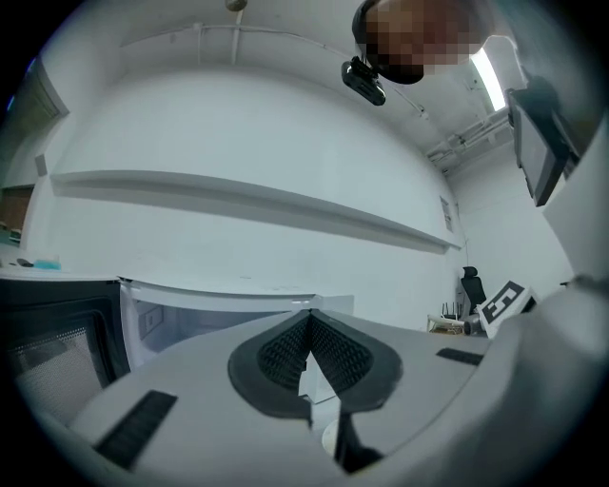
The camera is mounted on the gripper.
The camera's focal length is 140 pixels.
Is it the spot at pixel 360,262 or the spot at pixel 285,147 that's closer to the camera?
The spot at pixel 285,147
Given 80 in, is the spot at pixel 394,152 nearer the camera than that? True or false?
True
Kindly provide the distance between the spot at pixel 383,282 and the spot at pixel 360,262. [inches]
Approximately 11.0 in
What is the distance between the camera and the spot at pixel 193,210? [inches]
Approximately 25.8 in
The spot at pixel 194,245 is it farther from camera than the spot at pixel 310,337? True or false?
True
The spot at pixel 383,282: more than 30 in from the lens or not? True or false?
True
